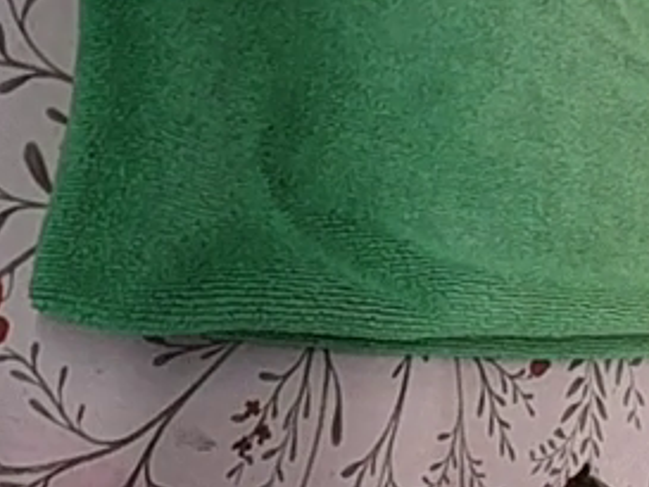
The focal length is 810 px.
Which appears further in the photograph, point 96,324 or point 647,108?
point 647,108

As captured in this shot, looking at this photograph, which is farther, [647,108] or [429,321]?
[647,108]

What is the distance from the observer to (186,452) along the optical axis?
163 mm

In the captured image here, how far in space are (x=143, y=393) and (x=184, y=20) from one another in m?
0.076

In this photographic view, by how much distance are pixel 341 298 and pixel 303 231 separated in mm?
16

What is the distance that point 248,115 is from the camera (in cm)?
16.5

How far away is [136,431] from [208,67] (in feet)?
0.244

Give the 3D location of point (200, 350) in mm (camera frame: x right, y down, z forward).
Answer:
(-25, 23, 167)

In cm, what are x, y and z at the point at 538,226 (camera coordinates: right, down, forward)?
(5.7, -0.3, 21.1)

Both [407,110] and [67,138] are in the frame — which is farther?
[407,110]

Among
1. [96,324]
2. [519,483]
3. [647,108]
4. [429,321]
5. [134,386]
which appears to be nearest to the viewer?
[96,324]

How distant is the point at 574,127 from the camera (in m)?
0.227

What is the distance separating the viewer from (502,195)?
205 mm

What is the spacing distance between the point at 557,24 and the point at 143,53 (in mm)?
136

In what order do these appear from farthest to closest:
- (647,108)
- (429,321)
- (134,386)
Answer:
(647,108) > (429,321) > (134,386)

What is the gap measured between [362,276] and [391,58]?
54mm

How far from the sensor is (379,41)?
188mm

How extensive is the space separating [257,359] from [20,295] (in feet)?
0.176

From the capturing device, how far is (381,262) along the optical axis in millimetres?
176

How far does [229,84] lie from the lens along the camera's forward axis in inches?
6.35

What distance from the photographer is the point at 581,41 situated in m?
0.237

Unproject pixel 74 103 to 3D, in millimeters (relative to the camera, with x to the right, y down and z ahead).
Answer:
(-46, -26, 143)

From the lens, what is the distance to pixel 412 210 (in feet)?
0.614
